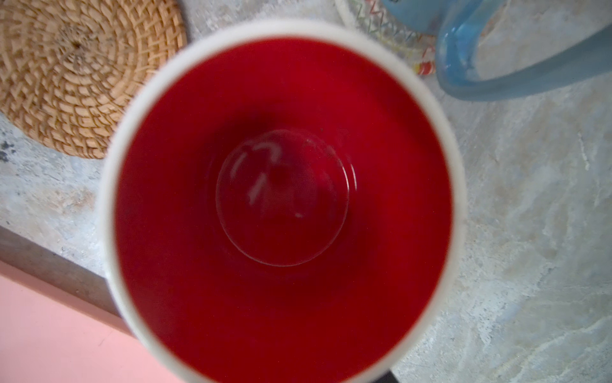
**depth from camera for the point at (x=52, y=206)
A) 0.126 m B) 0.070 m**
A

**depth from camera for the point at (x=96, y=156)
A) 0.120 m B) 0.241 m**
A

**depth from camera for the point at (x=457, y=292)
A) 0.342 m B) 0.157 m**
B

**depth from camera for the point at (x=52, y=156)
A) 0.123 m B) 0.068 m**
A

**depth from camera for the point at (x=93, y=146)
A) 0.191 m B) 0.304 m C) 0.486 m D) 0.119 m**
D

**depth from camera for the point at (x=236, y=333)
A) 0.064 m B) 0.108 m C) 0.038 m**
A

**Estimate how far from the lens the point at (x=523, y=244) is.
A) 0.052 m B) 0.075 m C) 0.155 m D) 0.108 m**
C

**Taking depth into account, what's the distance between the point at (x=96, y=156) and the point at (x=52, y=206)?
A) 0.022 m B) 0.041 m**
B

